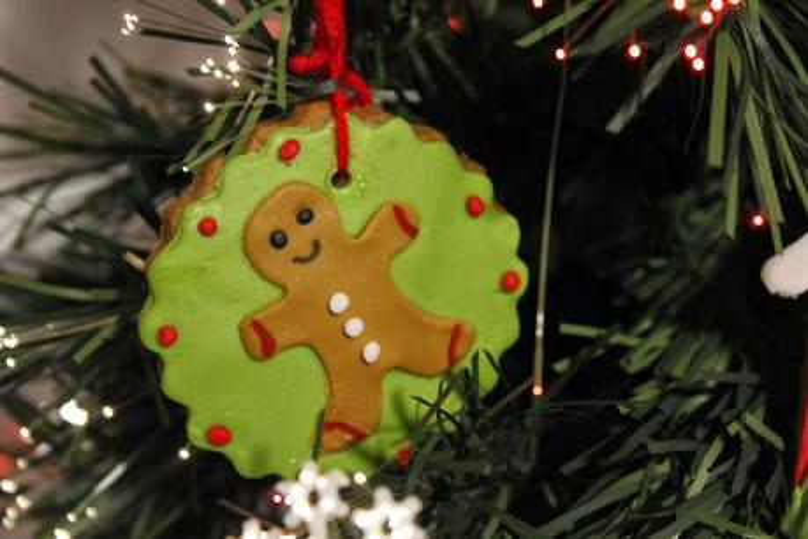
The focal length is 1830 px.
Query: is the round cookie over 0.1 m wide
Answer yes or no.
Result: no
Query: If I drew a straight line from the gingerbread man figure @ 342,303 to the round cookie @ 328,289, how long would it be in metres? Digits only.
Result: 0.004
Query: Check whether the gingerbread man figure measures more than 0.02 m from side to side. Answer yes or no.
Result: yes
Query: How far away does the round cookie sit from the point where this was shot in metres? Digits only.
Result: 0.345
